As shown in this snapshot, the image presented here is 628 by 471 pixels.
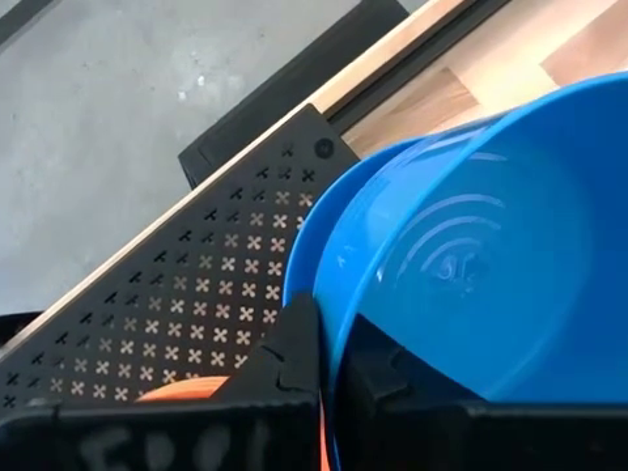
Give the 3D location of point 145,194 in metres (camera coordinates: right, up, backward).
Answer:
(-0.488, 0.119, -1.195)

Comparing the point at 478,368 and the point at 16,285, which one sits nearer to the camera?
the point at 478,368

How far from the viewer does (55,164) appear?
1214mm

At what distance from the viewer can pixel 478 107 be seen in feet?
1.124

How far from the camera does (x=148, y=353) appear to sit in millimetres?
199

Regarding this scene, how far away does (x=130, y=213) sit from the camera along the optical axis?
1.192 m

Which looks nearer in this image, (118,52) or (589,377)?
(589,377)

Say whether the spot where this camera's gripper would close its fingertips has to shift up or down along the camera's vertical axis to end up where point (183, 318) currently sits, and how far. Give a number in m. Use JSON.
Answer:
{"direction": "down", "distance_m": 0.020}

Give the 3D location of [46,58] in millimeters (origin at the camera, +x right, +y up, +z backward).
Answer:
(-825, 547, -1245)

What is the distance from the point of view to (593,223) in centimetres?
14.1

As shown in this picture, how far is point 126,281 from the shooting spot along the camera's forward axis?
0.201 metres

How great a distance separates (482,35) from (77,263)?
1200mm

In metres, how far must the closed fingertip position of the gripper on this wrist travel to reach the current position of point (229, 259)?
0.103

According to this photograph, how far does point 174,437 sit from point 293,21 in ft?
4.431

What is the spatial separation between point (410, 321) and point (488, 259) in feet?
0.106

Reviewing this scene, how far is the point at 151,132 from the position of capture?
121.1cm

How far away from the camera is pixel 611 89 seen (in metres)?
0.098

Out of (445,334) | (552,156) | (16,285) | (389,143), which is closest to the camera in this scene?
(552,156)

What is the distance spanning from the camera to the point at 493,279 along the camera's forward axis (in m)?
0.144

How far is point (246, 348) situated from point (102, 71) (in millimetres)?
1320

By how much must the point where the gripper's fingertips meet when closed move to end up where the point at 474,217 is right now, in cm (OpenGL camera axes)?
(4.7, 2.6, -2.4)

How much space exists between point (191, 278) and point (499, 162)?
0.464ft

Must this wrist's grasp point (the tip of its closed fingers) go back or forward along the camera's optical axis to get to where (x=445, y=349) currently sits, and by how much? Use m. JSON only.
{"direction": "forward", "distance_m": 0.037}

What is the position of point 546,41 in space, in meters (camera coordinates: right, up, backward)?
(0.182, 0.153, -0.345)

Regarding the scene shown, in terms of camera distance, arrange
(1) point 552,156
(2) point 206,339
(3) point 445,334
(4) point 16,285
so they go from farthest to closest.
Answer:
(4) point 16,285, (2) point 206,339, (3) point 445,334, (1) point 552,156

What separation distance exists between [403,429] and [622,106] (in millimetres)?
98

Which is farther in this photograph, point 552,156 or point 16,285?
point 16,285
